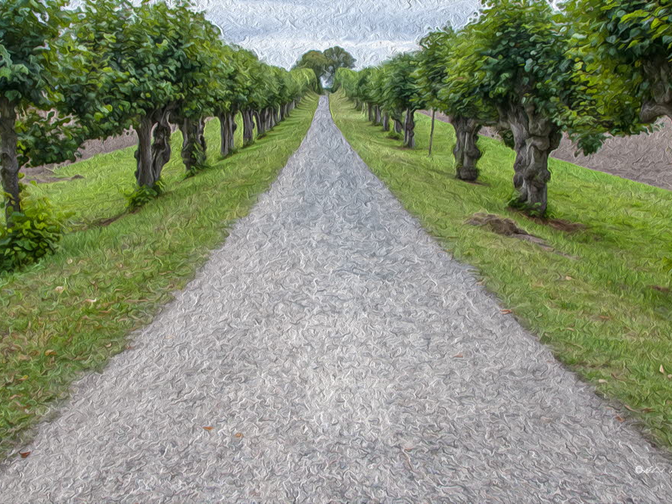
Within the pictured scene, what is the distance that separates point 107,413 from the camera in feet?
17.9

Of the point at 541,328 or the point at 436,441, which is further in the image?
the point at 541,328

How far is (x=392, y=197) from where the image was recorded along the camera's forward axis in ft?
43.4

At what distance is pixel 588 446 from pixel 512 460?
85cm

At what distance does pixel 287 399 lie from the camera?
18.5ft

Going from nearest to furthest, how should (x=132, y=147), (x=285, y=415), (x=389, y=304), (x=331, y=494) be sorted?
(x=331, y=494), (x=285, y=415), (x=389, y=304), (x=132, y=147)

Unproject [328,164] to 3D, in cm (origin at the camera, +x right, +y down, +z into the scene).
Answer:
(-27, -305, 1665)

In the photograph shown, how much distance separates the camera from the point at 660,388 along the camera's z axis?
5.65 metres

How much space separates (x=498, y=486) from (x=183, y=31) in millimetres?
16191

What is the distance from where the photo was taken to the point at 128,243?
34.2ft

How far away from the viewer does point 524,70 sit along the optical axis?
15563mm

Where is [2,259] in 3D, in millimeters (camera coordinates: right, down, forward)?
(-6898, 164, 9992)

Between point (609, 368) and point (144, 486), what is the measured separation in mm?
5554

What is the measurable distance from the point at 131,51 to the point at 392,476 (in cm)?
1452

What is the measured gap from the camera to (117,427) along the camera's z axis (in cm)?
524

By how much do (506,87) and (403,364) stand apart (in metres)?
12.4

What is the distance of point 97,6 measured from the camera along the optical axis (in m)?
13.9

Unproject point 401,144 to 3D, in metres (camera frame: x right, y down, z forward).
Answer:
(5.86, -9.63, 42.43)

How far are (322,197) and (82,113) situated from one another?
6261 millimetres

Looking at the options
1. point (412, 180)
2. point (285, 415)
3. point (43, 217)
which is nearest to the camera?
point (285, 415)

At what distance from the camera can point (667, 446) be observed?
4765 millimetres

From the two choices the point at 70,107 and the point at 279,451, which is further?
the point at 70,107
